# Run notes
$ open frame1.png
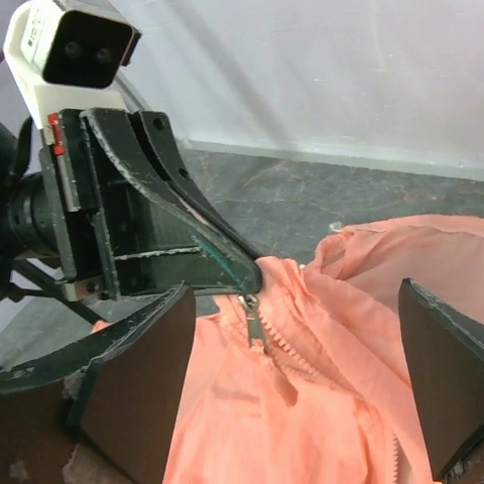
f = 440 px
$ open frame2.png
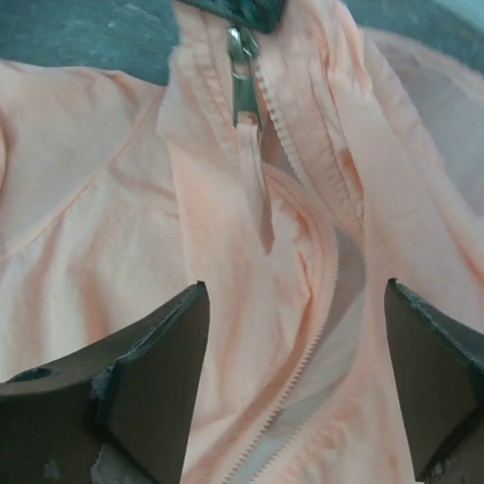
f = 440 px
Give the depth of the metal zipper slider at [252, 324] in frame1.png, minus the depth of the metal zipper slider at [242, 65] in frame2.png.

0.086 meters

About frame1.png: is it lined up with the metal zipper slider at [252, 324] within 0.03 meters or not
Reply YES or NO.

NO

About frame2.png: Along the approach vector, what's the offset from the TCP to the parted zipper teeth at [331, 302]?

0.073 meters

